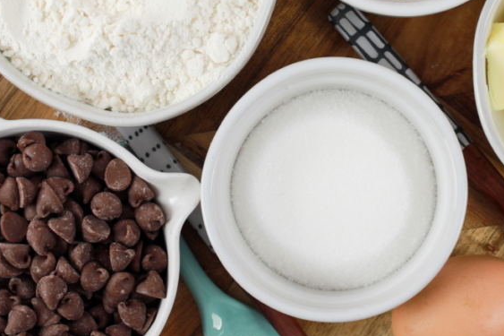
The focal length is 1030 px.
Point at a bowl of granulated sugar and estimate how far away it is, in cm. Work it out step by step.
Pixel: (335, 190)
Edge pixels: (217, 254), (448, 125)
Apparent size = √((448 − 217)² + (254 − 125)²) = 265 px
Physical size ≈ 9.5 cm
Distance = focal length × physical size / apparent size = 1030 × 9.5 / 265 = 36.9 cm
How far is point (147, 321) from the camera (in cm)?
36.3
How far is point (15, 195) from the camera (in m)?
0.35
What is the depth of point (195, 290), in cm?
39.3
